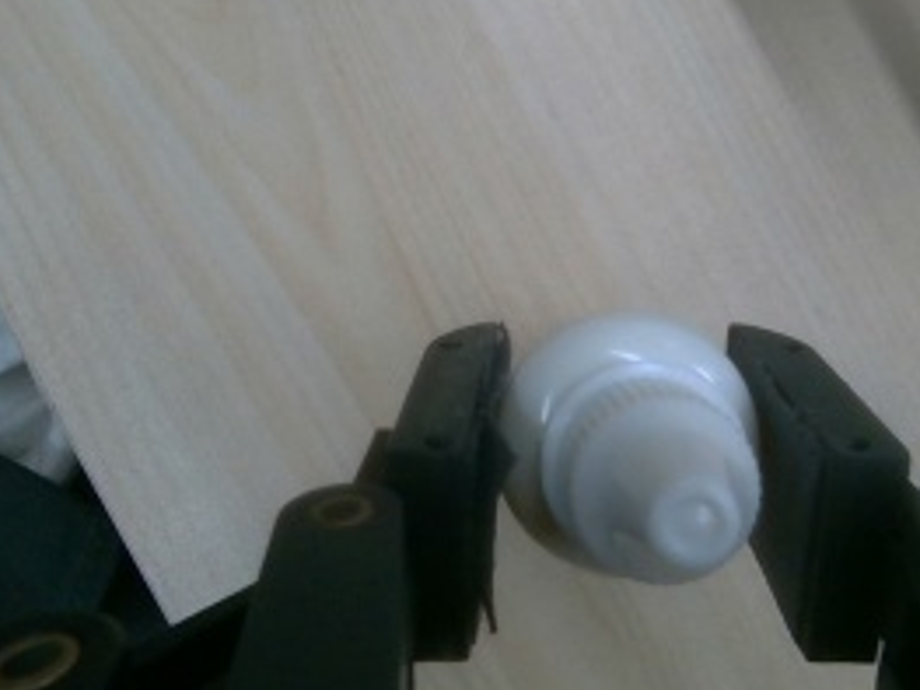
### Please work out how wide the small white bottle is.
Approximately 0.027 meters.

### Tell me how far into the scene the small white bottle sits, measured from the camera.
Its depth is about 0.077 meters.

